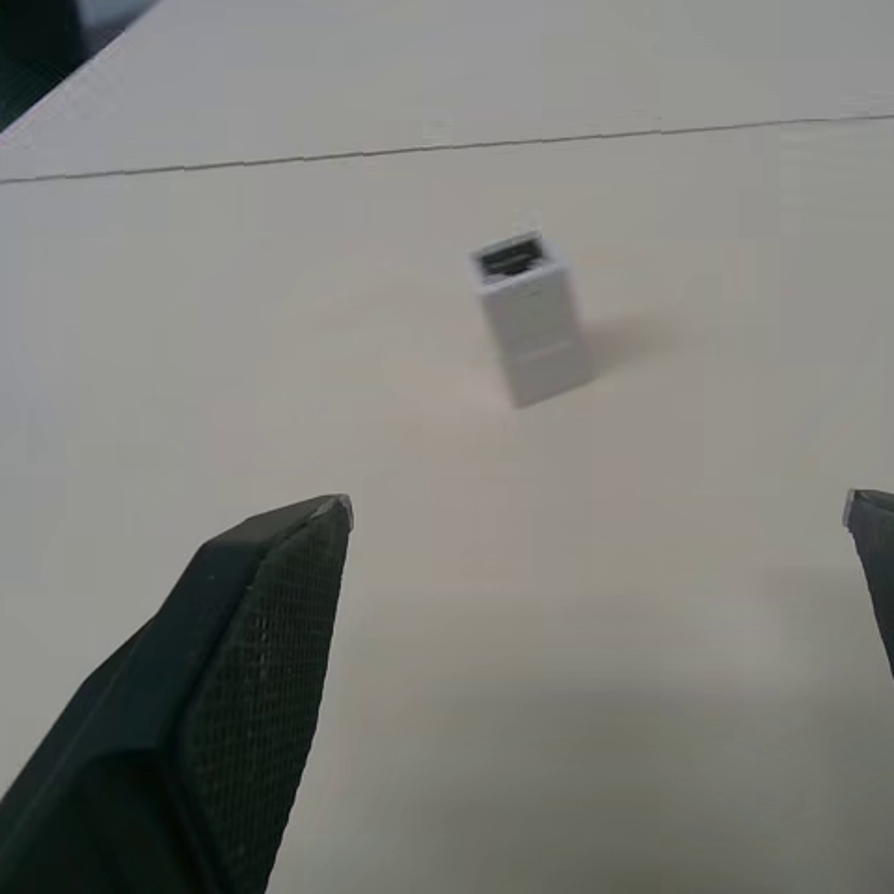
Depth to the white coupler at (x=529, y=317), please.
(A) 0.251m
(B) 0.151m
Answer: B
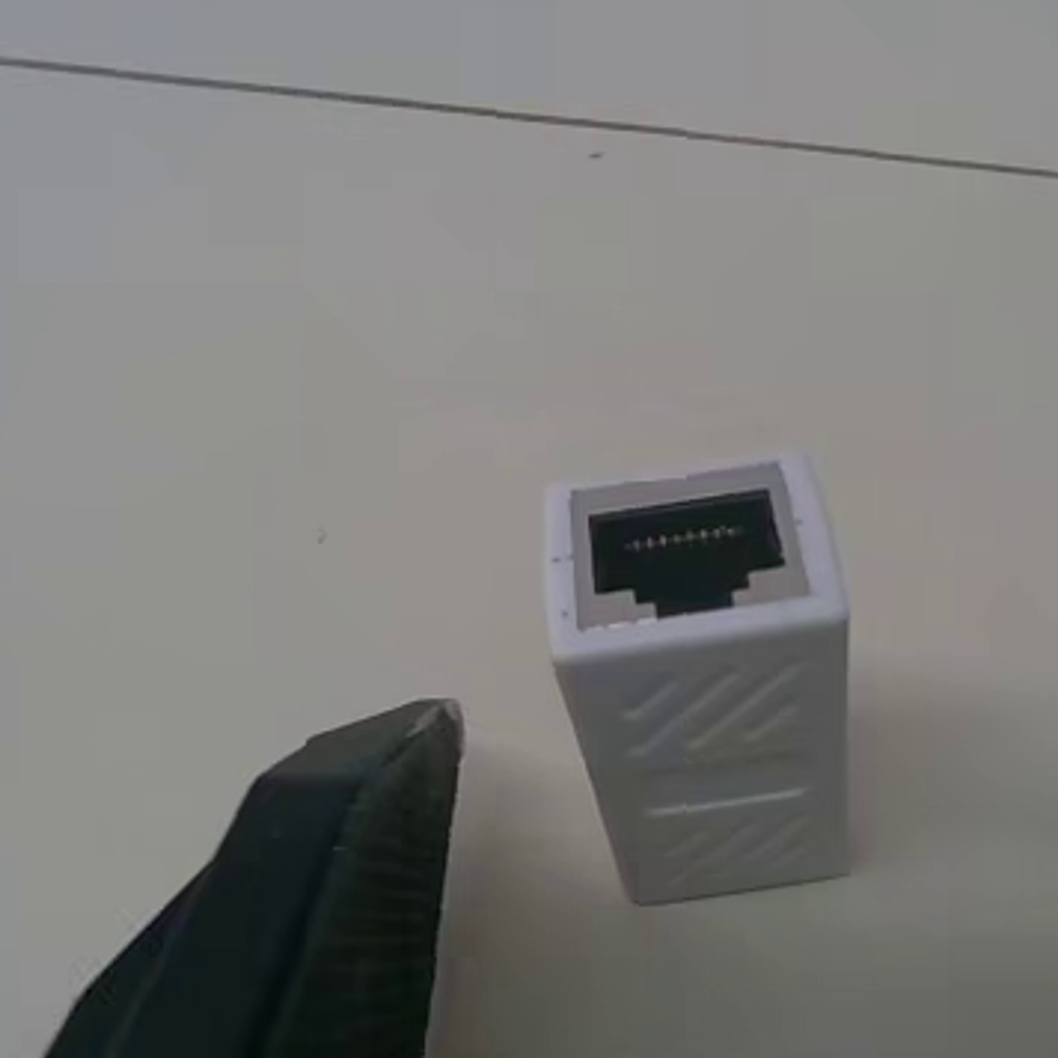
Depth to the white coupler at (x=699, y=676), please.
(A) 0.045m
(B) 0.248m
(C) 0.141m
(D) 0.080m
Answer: D
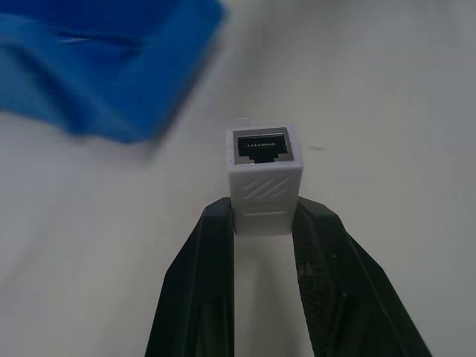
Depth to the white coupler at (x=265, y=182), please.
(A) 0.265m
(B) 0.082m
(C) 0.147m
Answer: B
